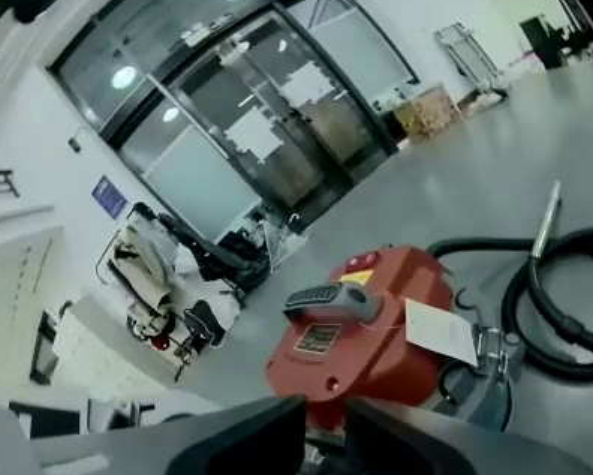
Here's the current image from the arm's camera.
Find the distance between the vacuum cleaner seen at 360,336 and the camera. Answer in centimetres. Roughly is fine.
19 centimetres.
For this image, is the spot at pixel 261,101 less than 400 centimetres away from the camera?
Yes.
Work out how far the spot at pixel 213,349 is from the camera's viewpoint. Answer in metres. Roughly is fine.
2.03 metres.
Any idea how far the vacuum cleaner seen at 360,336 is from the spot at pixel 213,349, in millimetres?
2286 millimetres.
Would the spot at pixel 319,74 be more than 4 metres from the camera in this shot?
No.
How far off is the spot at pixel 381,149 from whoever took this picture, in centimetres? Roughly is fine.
282 centimetres.
